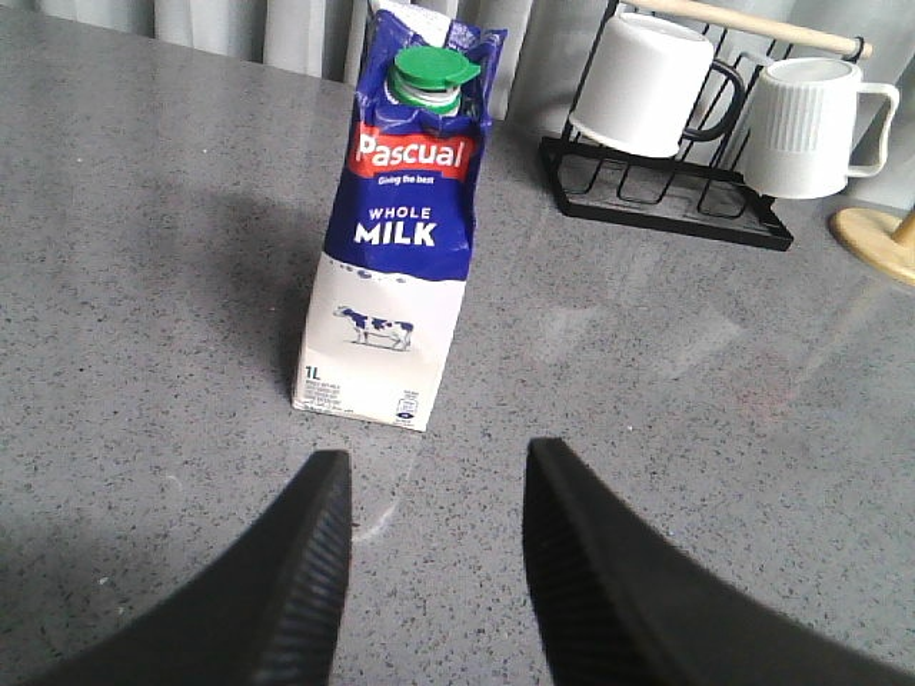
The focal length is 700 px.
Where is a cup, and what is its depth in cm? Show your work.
Location: (652, 63)
Endpoints: (591, 64), (734, 121)
Size in pixels = sqrt((734 - 591)^2 + (121 - 64)^2) = 154 px
Real size ≈ 12.7 cm
Distance from the camera = focal length * real size / size in pixels = 700 * 12.7 / 154 = 57.7 cm
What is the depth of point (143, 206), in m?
0.488
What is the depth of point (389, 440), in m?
0.376
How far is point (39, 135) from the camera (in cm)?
52.5
